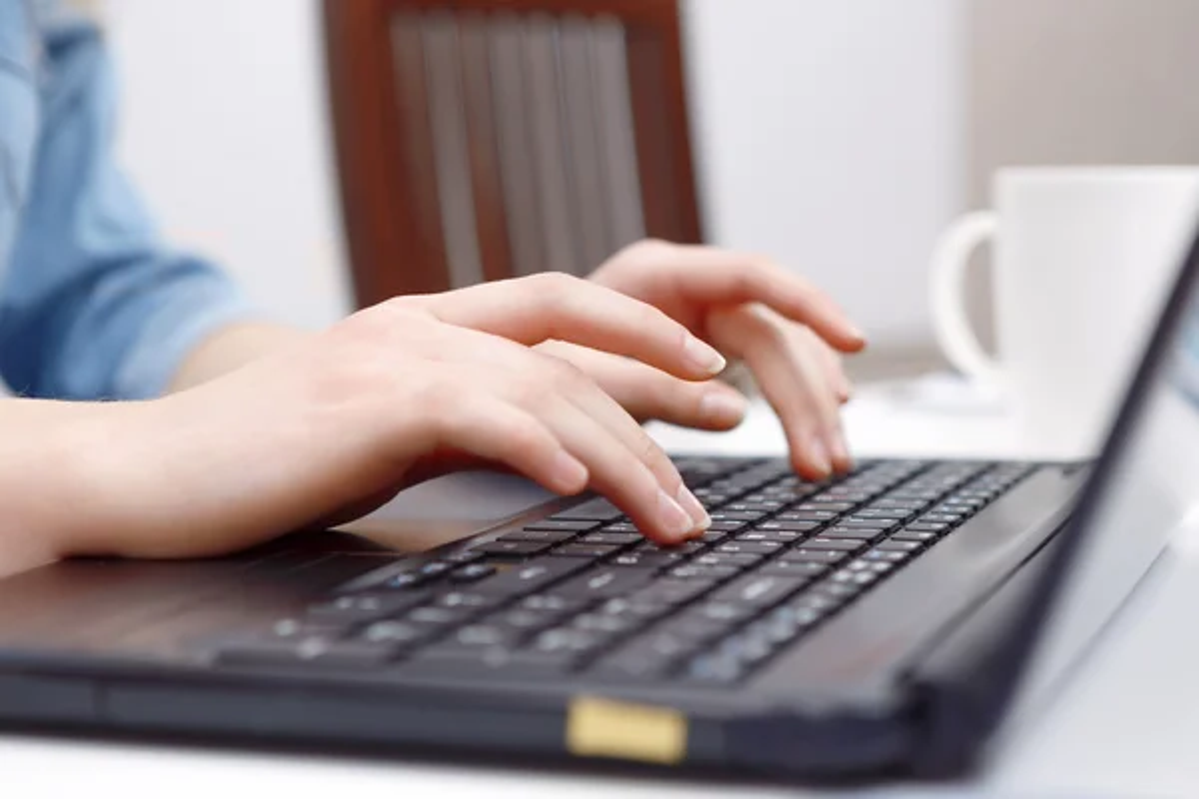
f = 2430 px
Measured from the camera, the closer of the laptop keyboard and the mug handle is the laptop keyboard.
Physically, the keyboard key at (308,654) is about 3.6 cm in length.
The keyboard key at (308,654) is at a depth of 48.6 cm.
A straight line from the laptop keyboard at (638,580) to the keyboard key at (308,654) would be 8.7 cm long.
